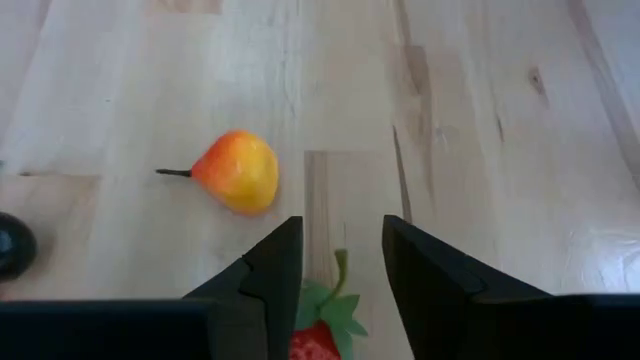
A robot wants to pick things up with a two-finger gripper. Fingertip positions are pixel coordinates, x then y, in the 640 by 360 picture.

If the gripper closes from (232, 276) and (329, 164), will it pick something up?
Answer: No

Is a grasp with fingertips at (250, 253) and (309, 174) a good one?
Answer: No

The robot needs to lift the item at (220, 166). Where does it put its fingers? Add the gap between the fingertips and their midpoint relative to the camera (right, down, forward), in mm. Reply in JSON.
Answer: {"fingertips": [[173, 205], [300, 158]], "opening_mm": 55, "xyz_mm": [-32, 1, 134]}

